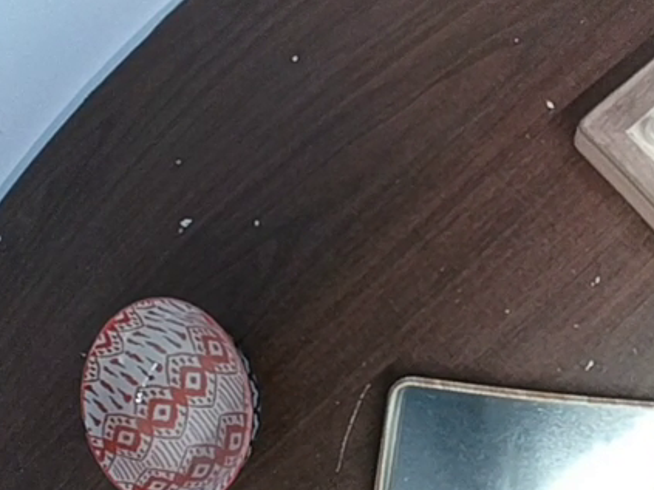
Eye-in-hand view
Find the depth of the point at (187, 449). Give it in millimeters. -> 300
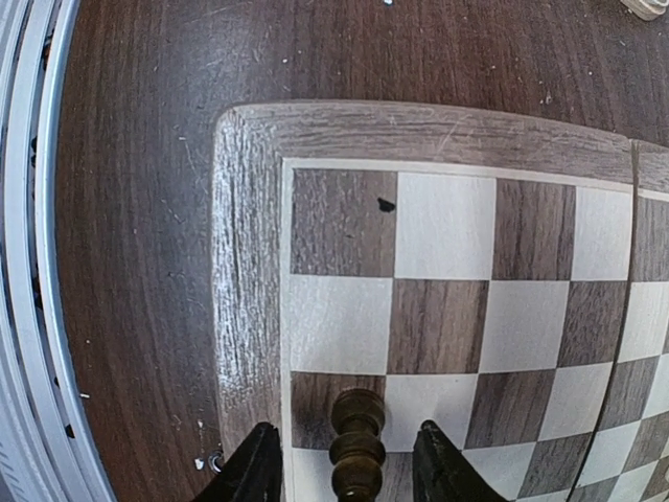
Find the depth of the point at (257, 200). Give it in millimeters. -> 101
